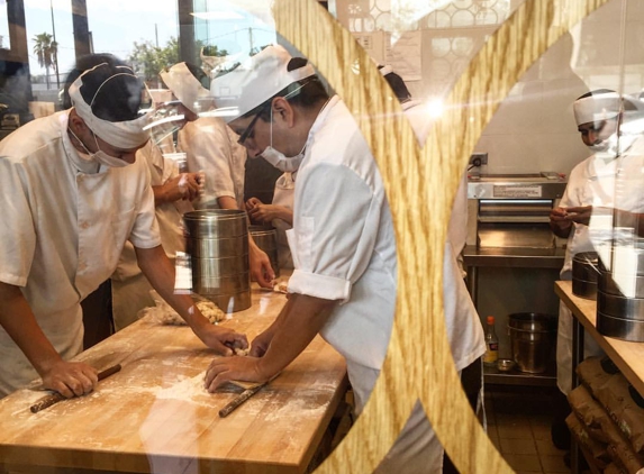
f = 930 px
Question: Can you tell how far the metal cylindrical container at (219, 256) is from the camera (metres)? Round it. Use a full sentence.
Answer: The distance between the lens and the metal cylindrical container at (219, 256) is 2.44 metres.

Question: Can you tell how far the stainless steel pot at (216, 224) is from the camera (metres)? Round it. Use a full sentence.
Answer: The distance between the lens and the stainless steel pot at (216, 224) is 2.42 metres.

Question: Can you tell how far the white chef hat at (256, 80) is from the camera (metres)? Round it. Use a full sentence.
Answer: The distance between the lens and the white chef hat at (256, 80) is 2.27 metres.

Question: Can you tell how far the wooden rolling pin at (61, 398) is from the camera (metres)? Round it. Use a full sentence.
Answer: The distance between the lens and the wooden rolling pin at (61, 398) is 2.51 metres.

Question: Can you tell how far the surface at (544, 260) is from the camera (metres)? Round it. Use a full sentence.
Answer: The distance between the lens and the surface at (544, 260) is 2.20 metres.

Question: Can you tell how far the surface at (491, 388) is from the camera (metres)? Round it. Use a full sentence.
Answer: The distance between the lens and the surface at (491, 388) is 2.21 metres.

